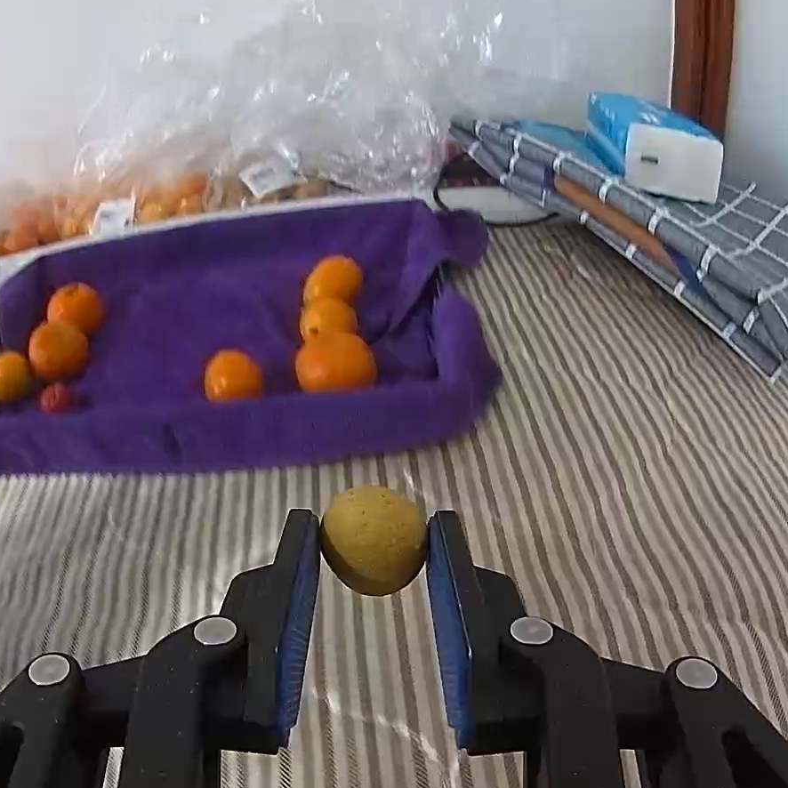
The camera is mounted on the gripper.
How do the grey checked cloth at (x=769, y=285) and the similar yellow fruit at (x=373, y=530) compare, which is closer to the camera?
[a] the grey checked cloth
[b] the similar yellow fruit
b
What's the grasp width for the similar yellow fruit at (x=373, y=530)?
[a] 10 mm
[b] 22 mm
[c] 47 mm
b
